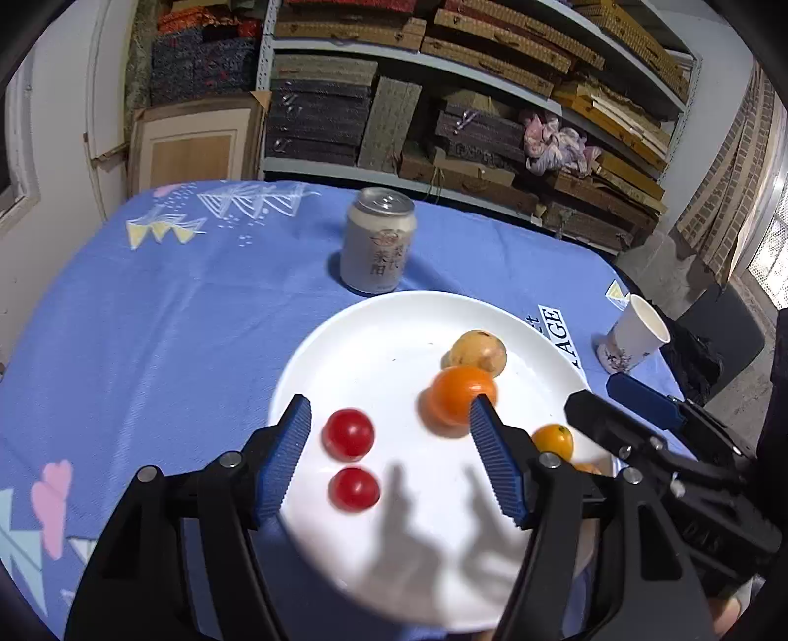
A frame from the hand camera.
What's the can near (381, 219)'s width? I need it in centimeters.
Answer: Around 5.9 cm
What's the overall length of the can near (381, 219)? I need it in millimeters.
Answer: Around 101 mm
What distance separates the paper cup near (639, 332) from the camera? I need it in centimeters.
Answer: Around 24.6 cm
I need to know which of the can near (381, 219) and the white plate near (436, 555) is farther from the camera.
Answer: The can
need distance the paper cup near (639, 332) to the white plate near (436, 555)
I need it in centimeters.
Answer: Around 29.5 cm
